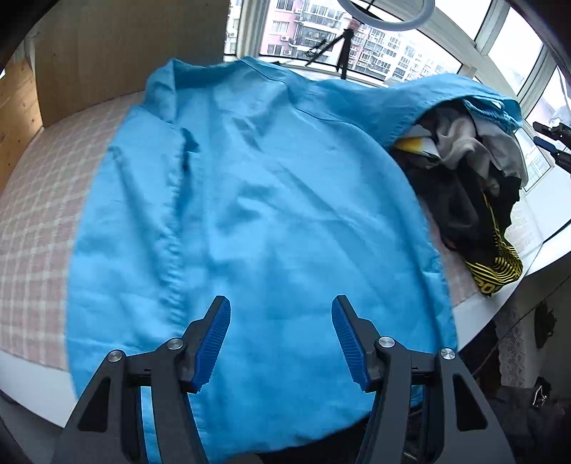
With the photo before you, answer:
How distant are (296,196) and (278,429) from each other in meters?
0.244

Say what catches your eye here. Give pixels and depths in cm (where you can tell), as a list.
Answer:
- checked pink-and-white cover (32, 228)
- blue shirt (268, 200): 23.8 cm
- wooden panel (107, 54)

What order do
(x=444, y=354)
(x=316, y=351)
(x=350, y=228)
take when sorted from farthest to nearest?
(x=350, y=228)
(x=316, y=351)
(x=444, y=354)

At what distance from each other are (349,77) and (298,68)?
156 millimetres

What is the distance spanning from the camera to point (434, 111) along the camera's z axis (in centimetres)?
25.8

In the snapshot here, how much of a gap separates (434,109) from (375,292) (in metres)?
0.320

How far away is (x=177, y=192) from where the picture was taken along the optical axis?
0.666 feet

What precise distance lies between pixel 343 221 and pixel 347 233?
0.64 inches

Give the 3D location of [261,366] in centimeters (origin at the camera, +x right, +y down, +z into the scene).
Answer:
(-2.0, 10.8, 16.5)

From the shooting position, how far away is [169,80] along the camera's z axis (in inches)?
10.68

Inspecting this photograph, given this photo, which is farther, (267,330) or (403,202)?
(403,202)

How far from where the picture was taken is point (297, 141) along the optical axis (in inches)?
12.05

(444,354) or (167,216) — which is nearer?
(444,354)

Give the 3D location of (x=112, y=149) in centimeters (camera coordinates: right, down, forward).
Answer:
(-24.4, -12.9, 22.2)

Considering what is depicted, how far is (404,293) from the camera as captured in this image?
224mm

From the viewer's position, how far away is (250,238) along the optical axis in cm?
21.3

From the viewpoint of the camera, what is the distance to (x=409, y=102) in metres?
0.255

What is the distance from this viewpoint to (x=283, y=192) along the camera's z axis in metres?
0.251
